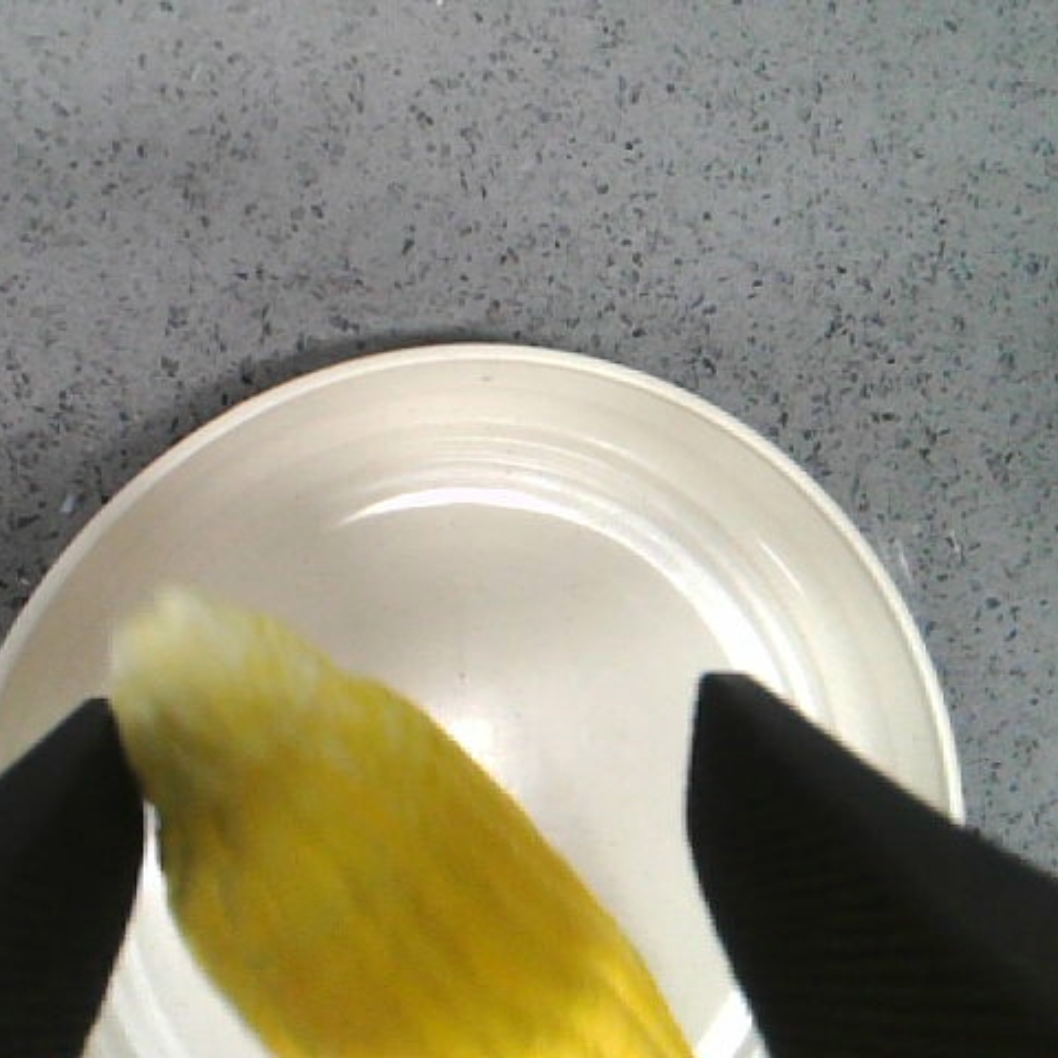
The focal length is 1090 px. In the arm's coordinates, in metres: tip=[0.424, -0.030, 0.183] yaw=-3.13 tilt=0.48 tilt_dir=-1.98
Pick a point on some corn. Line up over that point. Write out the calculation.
Corn: at (380, 909)
Where the gripper would land: (394, 740)
Gap right in the image ≈ -0.003 m
Gap up in the image ≈ -0.018 m
Image right, in the arm's axes = (cos(yaw), sin(yaw)) = (cos(-3.13), sin(-3.13)) = (-1.000, -0.012)
Image up, in the arm's axes = (-sin(yaw), cos(yaw)) = (0.012, -1.000)
Move = gap right · image right + gap up · image up = -0.003 · (-1.000, -0.012) + (-0.018) · (0.012, -1.000) = (0.003, 0.018) m
Goal = tip + move = (0.424, -0.030) + (0.003, 0.018) = (0.427, -0.012) m
Length of the move = √(0.003² + 0.018²) = 0.018 m
Lined up before moving (within 0.02 m)? 0.018 < 0.02, so yes
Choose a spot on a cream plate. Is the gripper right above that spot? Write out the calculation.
Cream plate: at (532, 538)
Where the gripper would land: (394, 740)
Gap right in the image ≈ 0.049 m
Gap up in the image ≈ 0.024 m
Image right, in the arm's axes = (cos(yaw), sin(yaw)) = (cos(-3.13), sin(-3.13)) = (-1.000, -0.012)
Image up, in the arm's axes = (-sin(yaw), cos(yaw)) = (0.012, -1.000)
Move = gap right · image right + gap up · image up = 0.049 · (-1.000, -0.012) + 0.024 · (0.012, -1.000) = (-0.049, -0.025) m
Goal = tip + move = (0.424, -0.030) + (-0.049, -0.025) = (0.375, -0.055) m
Length of the move = √((-0.049)² + (-0.025)²) = 0.055 m
Lined up (within 0.02 m)? 0.055 ≥ 0.02, so no
